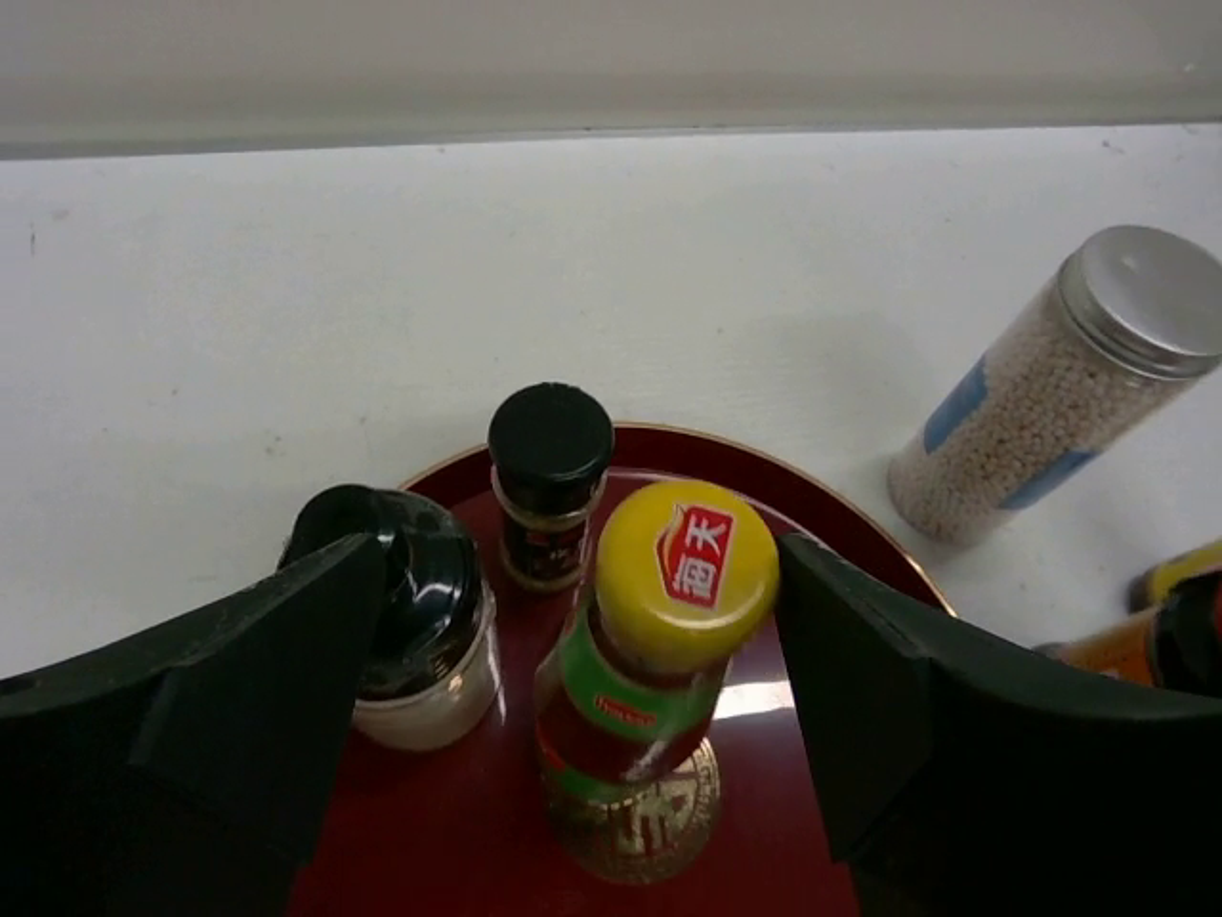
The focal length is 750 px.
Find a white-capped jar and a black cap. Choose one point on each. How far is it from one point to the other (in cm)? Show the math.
White-capped jar: at (1121, 329), depth ≈ 23.7 cm
Black cap: at (548, 434), depth ≈ 24.0 cm
Offset in the image plane ≈ 18.7 cm
Depth offset = 24.0 - 23.7 = 0.3 cm
Total distance = √(offset in the image plane² + depth offset²) = √(18.7² + 0.3²) = 18.7 cm
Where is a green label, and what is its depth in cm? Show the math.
Pixel: (634, 711)
Edge pixels: (559, 644), (695, 725)
Span in the image = √((695 - 559)² + (725 - 644)²) = 158 px
True span ≈ 3.7 cm
Depth = focal length · true span / span in the image = 750 · 3.7 / 158 = 17.6 cm
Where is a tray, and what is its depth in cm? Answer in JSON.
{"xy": [443, 830], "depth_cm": 27.7}
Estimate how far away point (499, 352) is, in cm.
38.8
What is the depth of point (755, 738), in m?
0.30
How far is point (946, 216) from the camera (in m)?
0.47
